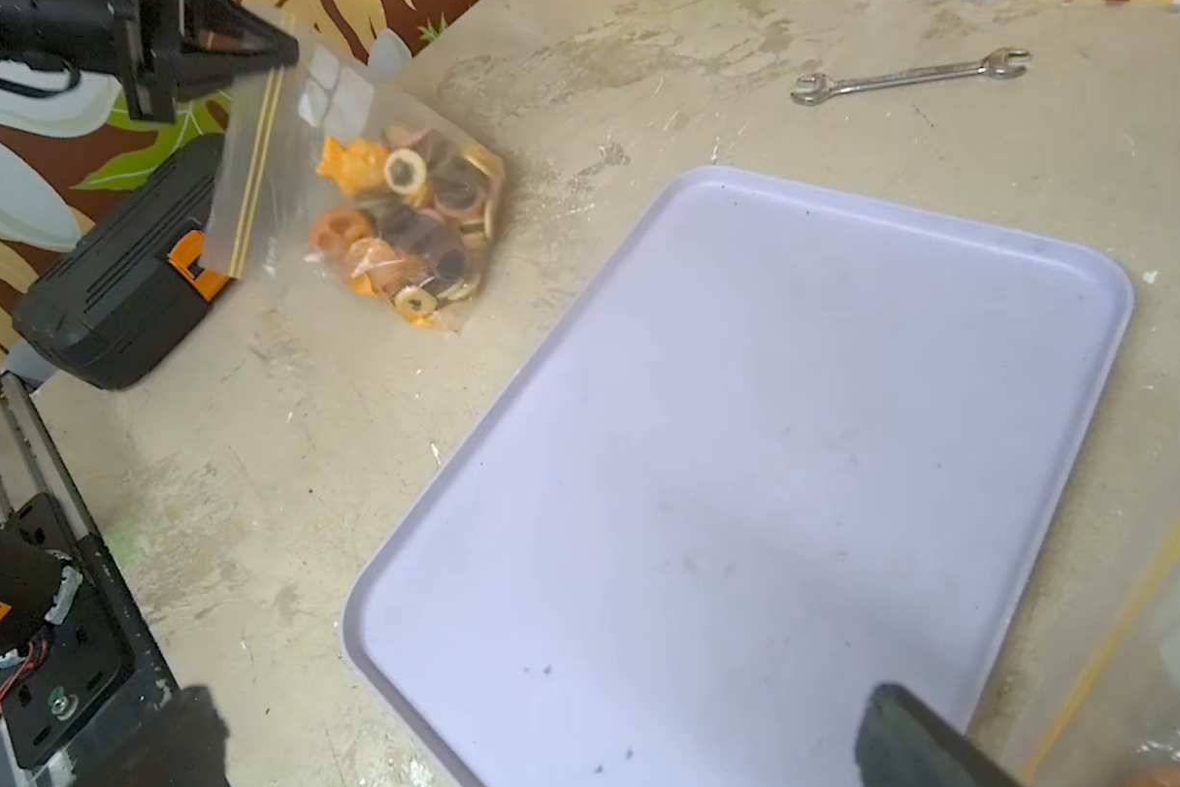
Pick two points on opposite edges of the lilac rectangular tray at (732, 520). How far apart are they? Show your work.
Physical size ≈ 27.4 cm
Edge pixels: (476, 428), (992, 658)
Size in the image = √((992 - 476)² + (658 - 428)²) = 565 px
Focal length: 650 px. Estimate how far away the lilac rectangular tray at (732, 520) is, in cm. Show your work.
Depth = focal length × physical size / size in the image = 650 × 27.4 / 565 = 31.5 cm
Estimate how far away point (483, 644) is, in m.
0.331
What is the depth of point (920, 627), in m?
0.275
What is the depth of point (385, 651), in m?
0.347
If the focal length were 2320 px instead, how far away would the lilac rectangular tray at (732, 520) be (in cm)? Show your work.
Depth = focal length × physical size / size in the image = 2320 × 27.4 / 565 = 112.5 cm
